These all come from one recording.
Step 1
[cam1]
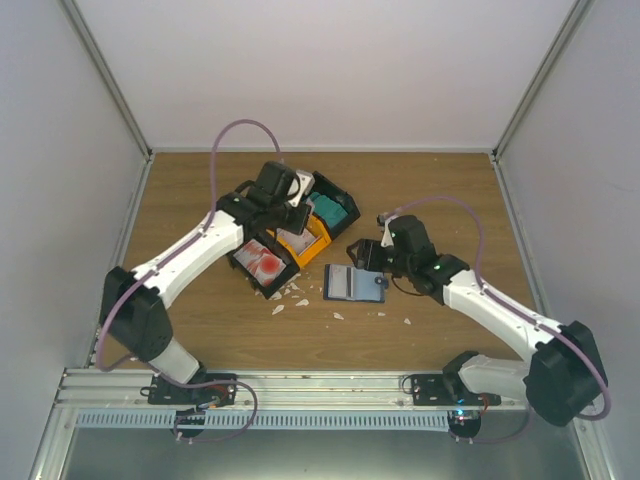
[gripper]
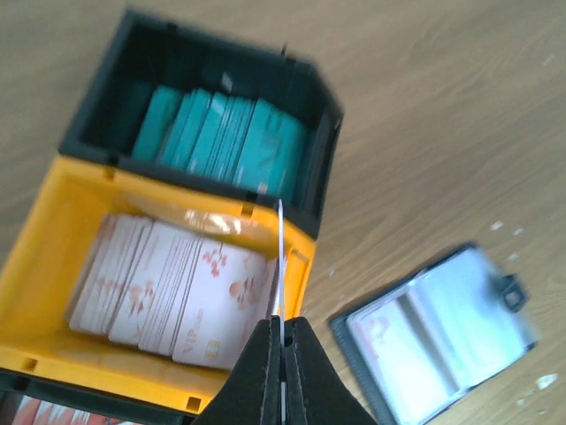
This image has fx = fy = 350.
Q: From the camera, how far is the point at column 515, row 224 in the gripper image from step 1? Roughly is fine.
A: The distance from the camera to the point at column 515, row 224 in the gripper image from step 1 is 332 millimeters.
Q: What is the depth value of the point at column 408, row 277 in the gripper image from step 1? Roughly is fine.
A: The camera is separated from the point at column 408, row 277 in the gripper image from step 1 by 304 millimeters.
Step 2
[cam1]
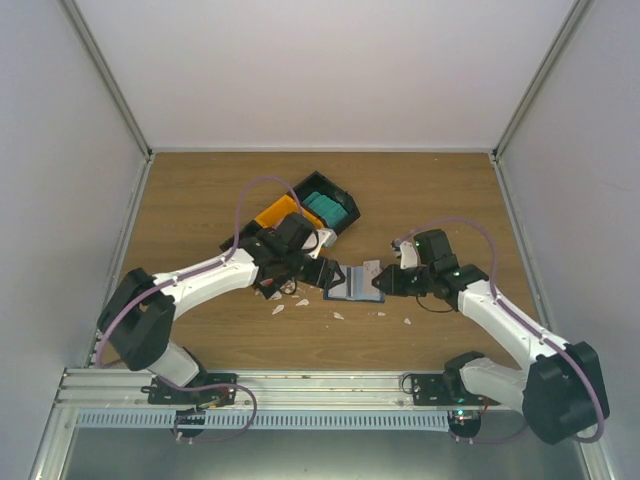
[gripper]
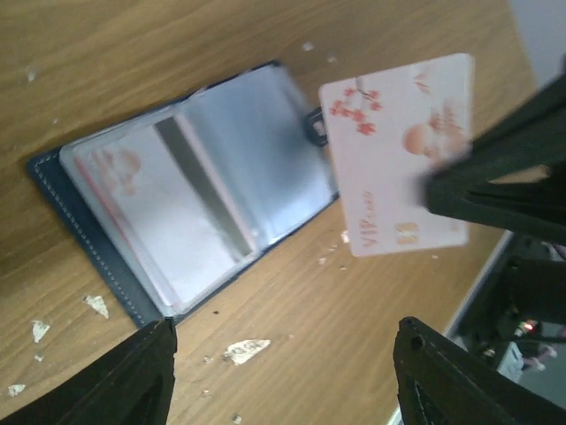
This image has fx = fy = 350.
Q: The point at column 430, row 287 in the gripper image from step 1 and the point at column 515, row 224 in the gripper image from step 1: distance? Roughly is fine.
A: Going straight from the point at column 430, row 287 in the gripper image from step 1 to the point at column 515, row 224 in the gripper image from step 1 covers 119 millimeters.
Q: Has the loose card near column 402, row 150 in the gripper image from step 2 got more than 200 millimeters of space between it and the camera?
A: no
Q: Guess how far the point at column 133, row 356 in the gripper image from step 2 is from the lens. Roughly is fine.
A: The distance between the lens and the point at column 133, row 356 in the gripper image from step 2 is 74 millimeters.
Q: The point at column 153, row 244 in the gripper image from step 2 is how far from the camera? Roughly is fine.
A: Seen from the camera, the point at column 153, row 244 in the gripper image from step 2 lies at a depth of 171 millimeters.
